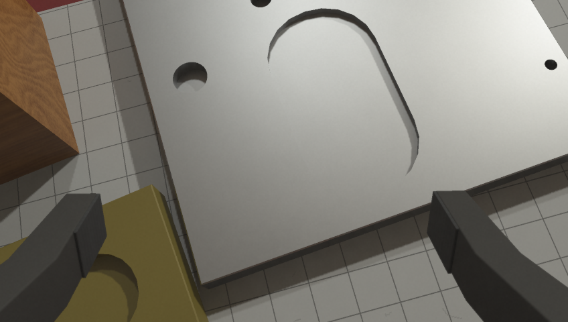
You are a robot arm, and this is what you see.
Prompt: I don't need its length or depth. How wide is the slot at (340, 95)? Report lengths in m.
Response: 0.047

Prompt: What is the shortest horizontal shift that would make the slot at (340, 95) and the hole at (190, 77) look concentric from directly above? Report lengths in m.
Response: 0.064

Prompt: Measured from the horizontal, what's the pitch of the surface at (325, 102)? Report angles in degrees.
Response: 0

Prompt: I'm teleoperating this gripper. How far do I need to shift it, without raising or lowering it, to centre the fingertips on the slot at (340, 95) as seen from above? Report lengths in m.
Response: 0.069

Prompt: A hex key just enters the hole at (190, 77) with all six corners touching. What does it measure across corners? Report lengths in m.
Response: 0.015

